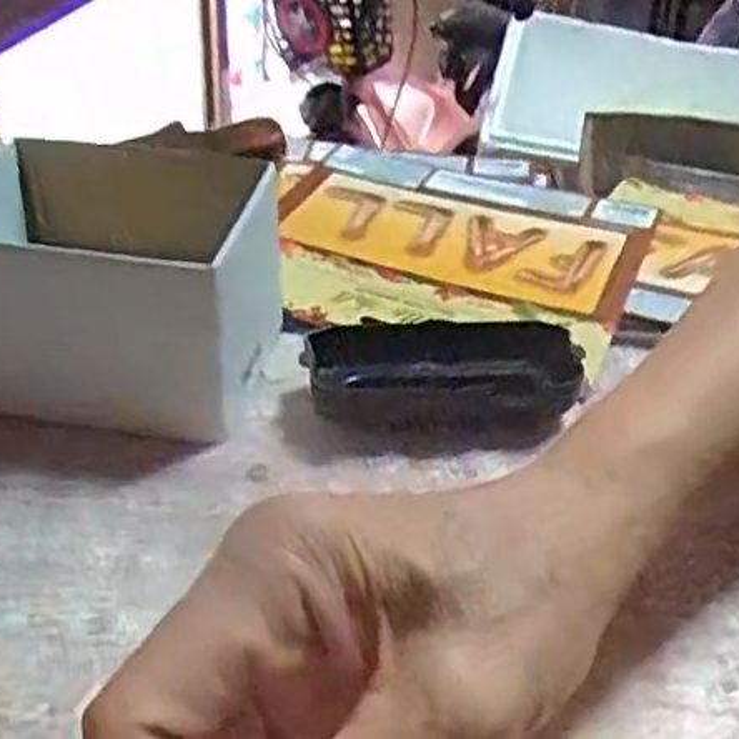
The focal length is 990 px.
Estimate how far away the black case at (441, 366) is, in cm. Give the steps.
Edges: (309, 376), (583, 369)
Actual span ≈ 11.5 cm
Span in pixels = √((583 − 309)² + (376 − 369)²) = 274 px
Distance from the camera = focal length × actual span ÷ span in pixels = 990 × 11.5 ÷ 274 = 41.6 cm
